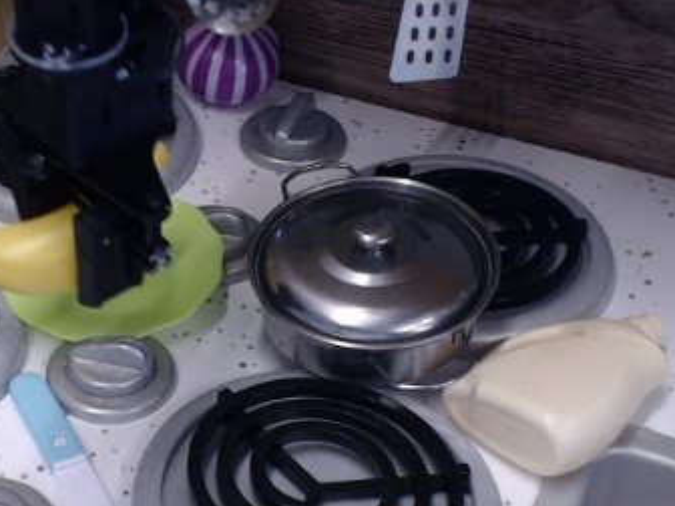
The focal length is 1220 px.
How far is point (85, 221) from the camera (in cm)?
44.2
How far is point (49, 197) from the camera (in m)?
0.486
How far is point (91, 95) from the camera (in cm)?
41.7
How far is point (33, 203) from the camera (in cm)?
48.3
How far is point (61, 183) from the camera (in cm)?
46.4
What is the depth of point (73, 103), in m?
0.414
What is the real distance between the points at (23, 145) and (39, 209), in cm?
3.0
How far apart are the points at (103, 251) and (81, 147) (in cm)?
4.0
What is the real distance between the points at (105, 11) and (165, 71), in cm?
4.1
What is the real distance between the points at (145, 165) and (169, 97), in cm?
2.8
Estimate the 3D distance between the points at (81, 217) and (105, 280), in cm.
3.8
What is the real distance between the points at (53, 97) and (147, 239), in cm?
5.9
